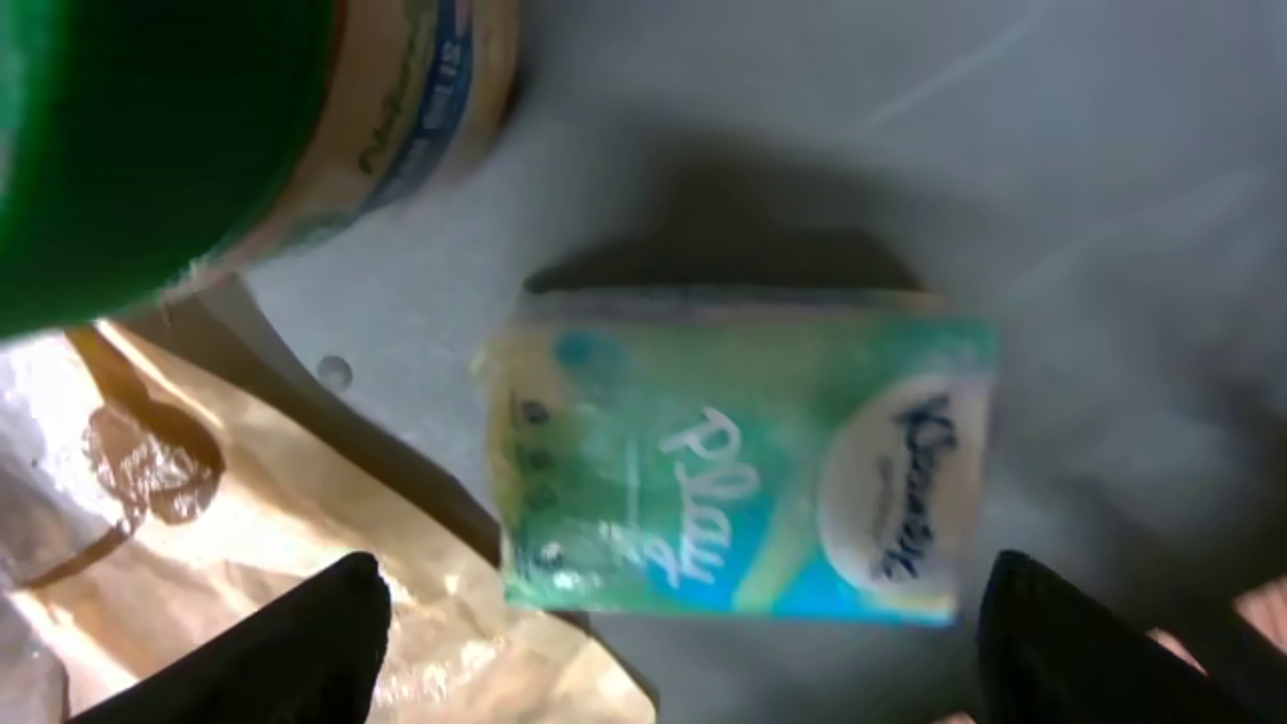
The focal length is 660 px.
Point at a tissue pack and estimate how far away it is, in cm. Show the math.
Location: (745, 453)
Endpoints: (490, 440), (984, 462)
Apparent size = sqrt((984 - 490)^2 + (462 - 440)^2) = 494 px
True size ≈ 7.1 cm
Depth = focal length * true size / apparent size = 660 * 7.1 / 494 = 9.5 cm
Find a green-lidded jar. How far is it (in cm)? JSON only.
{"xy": [240, 121], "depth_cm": 4.4}
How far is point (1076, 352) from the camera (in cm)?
11.4
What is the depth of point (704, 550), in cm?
9.6
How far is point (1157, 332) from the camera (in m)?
0.11
